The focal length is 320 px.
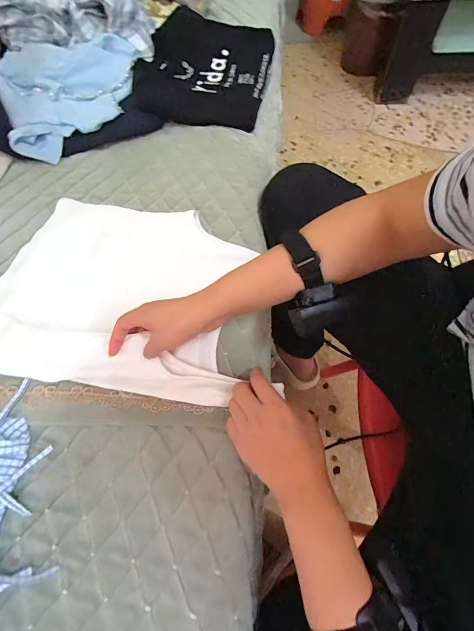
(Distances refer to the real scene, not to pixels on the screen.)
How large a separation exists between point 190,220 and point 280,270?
214mm

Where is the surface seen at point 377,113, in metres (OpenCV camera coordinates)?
(0.558, -0.805, 1.206)

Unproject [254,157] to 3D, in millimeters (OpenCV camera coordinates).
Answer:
(32, -291, 564)

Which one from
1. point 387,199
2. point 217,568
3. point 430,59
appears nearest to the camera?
point 387,199

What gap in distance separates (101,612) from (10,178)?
0.65m

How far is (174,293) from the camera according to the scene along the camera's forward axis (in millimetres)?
448

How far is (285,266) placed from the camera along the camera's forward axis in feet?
1.08

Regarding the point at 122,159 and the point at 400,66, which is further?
the point at 400,66

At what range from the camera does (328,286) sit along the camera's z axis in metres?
0.33

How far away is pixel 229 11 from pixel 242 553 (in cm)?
112.5

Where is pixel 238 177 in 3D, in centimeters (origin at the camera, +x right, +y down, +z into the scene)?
(0.2, -24.2, 53.5)

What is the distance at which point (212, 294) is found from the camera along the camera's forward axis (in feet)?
1.10

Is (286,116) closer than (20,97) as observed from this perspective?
No

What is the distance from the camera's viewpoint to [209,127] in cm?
57.9

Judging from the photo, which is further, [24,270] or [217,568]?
[24,270]

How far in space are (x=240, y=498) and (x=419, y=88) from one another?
1.60 metres

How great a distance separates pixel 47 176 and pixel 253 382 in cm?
52.5

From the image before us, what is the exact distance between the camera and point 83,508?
0.37 metres

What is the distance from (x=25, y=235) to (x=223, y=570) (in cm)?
53.3

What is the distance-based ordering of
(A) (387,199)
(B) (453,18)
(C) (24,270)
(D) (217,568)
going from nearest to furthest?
(A) (387,199), (D) (217,568), (C) (24,270), (B) (453,18)

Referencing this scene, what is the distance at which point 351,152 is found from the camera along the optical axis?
1140mm

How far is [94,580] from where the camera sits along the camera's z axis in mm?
339

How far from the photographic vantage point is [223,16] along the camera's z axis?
2.499ft
